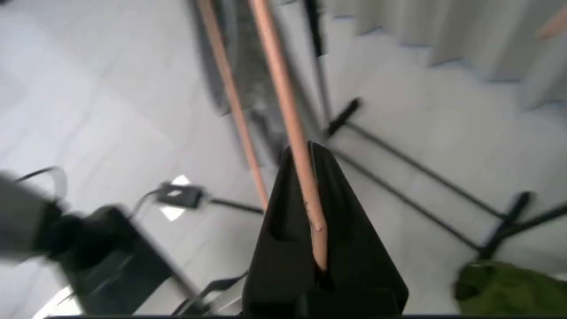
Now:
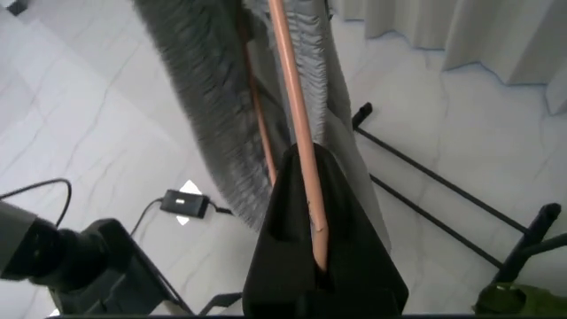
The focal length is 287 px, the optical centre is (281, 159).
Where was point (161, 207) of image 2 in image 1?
[157, 199]
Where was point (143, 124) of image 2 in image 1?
[136, 117]
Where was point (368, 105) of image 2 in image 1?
[358, 98]
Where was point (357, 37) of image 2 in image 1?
[347, 33]
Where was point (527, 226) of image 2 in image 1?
[503, 212]
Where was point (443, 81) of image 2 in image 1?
[428, 76]
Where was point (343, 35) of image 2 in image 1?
[333, 32]
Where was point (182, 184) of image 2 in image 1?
[175, 178]
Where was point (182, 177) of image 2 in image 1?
[174, 171]
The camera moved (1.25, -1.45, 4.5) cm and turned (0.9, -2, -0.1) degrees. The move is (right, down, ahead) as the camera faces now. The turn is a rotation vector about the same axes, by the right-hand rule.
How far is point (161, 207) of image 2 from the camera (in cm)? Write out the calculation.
Match in image 1: (157, 199)
Lens distortion: small
Without the rotation = (157, 199) rotated by (-0.9, 2, 0.1) degrees = (168, 203)
Shift in x = 168 - 161 = 7 px, too small to triangulate
Depth ~ 126.8 cm
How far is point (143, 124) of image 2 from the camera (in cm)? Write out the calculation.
Match in image 1: (136, 117)
Lens distortion: small
Without the rotation = (136, 117) rotated by (-0.9, 2, 0.1) degrees = (149, 122)
Shift in x = 149 - 143 = 6 px, too small to triangulate
Depth ~ 159.0 cm
